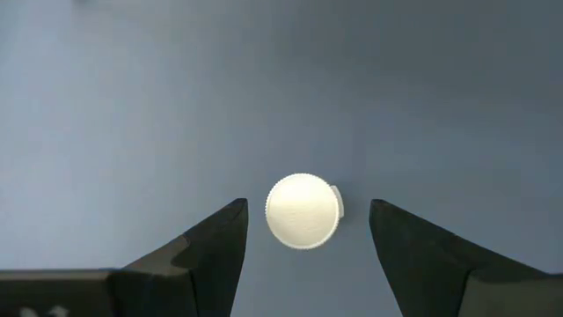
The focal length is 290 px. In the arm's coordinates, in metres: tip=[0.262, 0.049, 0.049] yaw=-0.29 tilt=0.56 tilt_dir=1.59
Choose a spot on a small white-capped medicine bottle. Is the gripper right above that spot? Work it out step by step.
Small white-capped medicine bottle: pixel (303, 211)
Going straight down, the gripper lands at: (310, 210)
Error right in the image ~ -0.001 m
Error up in the image ~ -0.001 m
Image right, in the arm's axes = (cos(yaw), sin(yaw)) = (cos(-0.29), sin(-0.29)) = (0.958, -0.286)
Image up, in the arm's axes = (-sin(yaw), cos(yaw)) = (0.286, 0.958)
Move = error right * image right + error up * image up = -0.001 * (0.958, -0.286) + (-0.001) * (0.286, 0.958) = (-0.001, -0.001) m
Target = tip + move = (0.262, 0.049) + (-0.001, -0.001) = (0.261, 0.048) m
Length of the move = sqrt((-0.001)**2 + (-0.001)**2) = 0.001 m
Lined up (within 0.02 m)? 0.001 < 0.02, so yes
